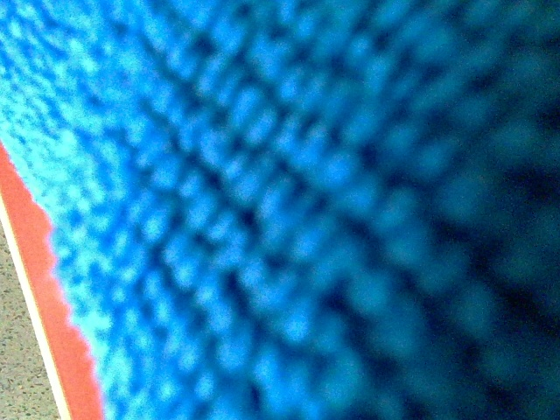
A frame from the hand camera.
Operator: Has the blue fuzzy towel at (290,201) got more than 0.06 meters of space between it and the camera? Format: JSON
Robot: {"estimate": false}
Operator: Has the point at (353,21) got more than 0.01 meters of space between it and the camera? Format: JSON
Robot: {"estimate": true}
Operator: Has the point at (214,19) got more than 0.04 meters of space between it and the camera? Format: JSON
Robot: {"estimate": false}
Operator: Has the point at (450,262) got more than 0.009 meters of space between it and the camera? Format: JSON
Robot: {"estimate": true}
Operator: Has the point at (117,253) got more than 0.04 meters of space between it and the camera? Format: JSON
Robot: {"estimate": false}
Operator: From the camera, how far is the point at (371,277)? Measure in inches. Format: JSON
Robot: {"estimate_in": 0.8}
